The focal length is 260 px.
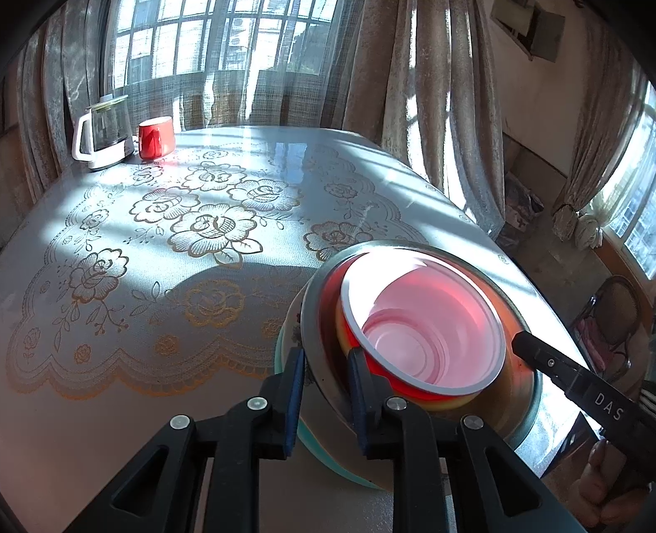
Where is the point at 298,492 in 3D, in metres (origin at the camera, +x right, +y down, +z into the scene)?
(-0.019, 0.144, 0.115)

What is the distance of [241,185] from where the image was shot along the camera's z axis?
0.381m

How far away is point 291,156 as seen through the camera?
514 millimetres

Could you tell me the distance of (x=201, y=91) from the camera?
74.1 centimetres

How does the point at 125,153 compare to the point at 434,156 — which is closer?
the point at 125,153

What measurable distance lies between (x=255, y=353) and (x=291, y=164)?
0.403 m

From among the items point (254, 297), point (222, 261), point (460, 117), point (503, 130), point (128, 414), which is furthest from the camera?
point (503, 130)

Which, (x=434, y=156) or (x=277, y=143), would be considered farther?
(x=434, y=156)

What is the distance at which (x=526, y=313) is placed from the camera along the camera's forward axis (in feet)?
0.966

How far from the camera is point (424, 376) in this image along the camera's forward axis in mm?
163

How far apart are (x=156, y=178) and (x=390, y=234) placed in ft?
1.373

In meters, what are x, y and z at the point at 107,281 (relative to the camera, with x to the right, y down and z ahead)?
(-0.238, 0.010, 0.199)

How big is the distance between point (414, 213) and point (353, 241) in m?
0.170

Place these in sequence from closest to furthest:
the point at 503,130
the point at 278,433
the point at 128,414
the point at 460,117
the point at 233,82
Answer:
the point at 278,433 → the point at 128,414 → the point at 233,82 → the point at 460,117 → the point at 503,130

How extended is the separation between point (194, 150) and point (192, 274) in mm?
414

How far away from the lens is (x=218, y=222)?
0.985 ft

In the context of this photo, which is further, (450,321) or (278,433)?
(450,321)

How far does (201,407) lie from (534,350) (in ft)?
0.780

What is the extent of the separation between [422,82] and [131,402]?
3.655 ft

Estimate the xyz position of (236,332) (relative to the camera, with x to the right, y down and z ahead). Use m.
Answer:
(-0.076, 0.054, 0.197)

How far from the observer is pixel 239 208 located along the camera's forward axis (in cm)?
33.2

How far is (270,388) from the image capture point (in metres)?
0.086

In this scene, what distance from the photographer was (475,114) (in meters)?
0.890
